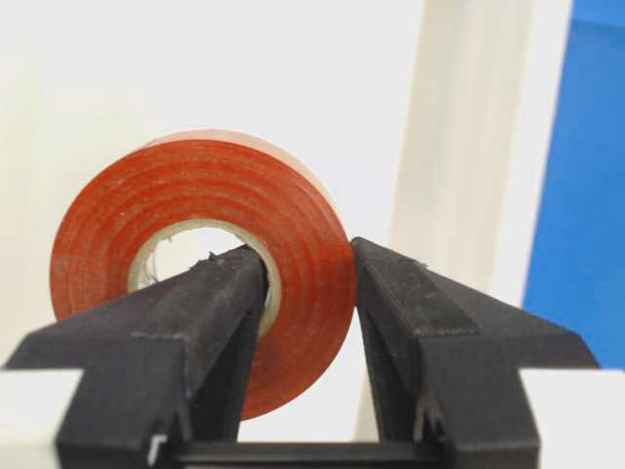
distance the spot at (159,121) and the spot at (566,282)
(in mm) Roughly is fine.
Answer:
170 mm.
distance the spot at (272,76) and the spot at (298,383)
(in mm) Roughly is fine.
Answer:
124 mm.
distance the spot at (287,299) and the spot at (108,133)
(in mm) Roughly is fine.
Answer:
125 mm.
How much farther from the viewer is the spot at (108,133) than the spot at (287,299)? (in mm) Roughly is fine.
Answer:
90 mm.
farther from camera: the spot at (272,76) than the spot at (298,383)? True or false?
Answer:
True.
What's the depth to the spot at (364,90)? (in mm) Roughly is fine.
Answer:
230 mm.
Looking at this photo, what's the depth of the spot at (159,121)? (in mm) Roughly is fine.
Answer:
233 mm.
